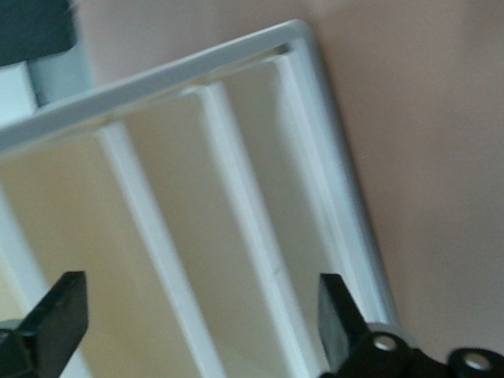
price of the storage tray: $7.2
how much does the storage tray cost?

$7.2

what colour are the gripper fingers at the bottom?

the gripper fingers are black.

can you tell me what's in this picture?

a blurry close-up of a pale, tray-like object with a rounded corner and raised white strips, on a plain pinkish-brown background, with two gripper fingers at the bottom and something dark at the top left.

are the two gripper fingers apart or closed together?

apart, so open

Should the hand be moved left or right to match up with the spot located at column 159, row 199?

Left.

